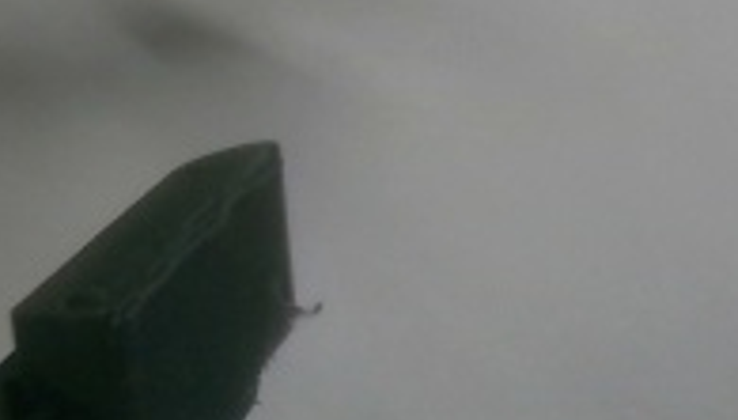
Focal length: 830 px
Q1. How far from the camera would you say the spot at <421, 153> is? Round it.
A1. 0.24 m

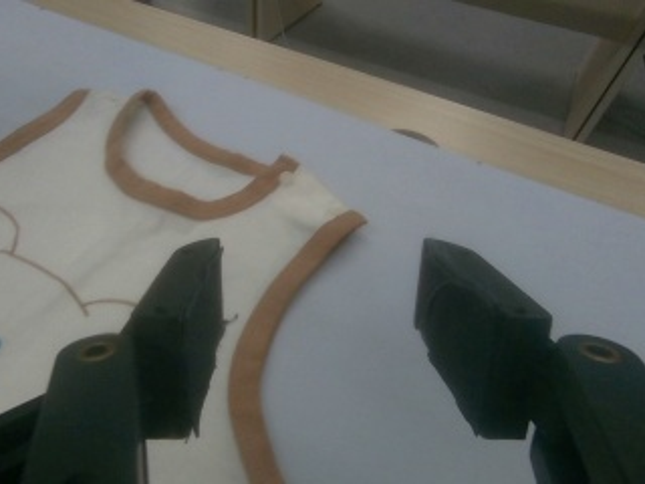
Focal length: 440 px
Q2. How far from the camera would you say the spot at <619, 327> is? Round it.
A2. 0.22 m

